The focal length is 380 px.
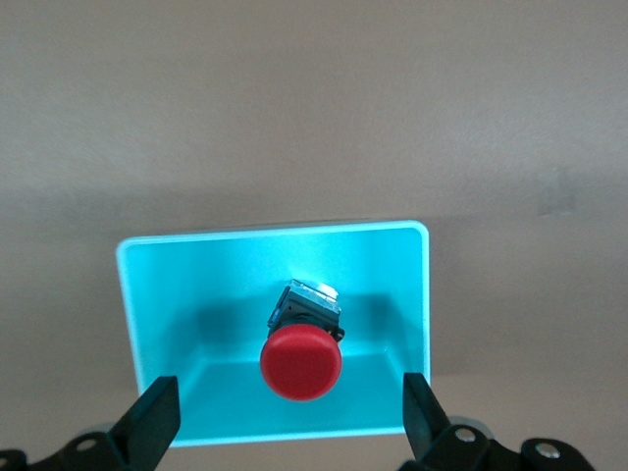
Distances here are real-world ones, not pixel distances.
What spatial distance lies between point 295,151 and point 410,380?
0.15 metres

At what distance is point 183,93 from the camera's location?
227 millimetres

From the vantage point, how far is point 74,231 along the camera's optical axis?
0.24m

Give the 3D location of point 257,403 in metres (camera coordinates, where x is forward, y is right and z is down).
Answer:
(0.215, -0.034, 0.093)

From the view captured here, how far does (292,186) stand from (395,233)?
0.233 feet

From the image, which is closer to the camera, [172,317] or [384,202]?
[172,317]

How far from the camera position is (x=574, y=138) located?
23.5 centimetres

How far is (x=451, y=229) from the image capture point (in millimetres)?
243

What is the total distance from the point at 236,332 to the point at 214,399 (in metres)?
0.05

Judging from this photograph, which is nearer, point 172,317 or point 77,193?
point 172,317

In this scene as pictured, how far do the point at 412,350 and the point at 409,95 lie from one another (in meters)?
0.15

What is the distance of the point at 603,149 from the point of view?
0.24 meters

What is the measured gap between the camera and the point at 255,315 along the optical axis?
0.822 ft

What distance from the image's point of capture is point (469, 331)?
0.26 metres

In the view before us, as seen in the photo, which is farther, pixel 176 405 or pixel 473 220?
pixel 473 220

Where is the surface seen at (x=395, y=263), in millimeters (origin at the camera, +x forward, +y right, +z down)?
(220, 46, 14)

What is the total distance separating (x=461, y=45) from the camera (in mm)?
224

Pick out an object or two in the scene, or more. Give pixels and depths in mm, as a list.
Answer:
- red button (300, 362): 172 mm
